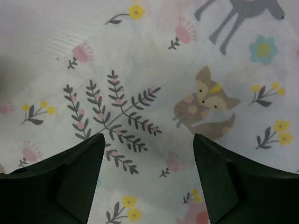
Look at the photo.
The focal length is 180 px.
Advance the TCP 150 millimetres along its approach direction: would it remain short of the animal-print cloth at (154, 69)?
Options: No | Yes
No
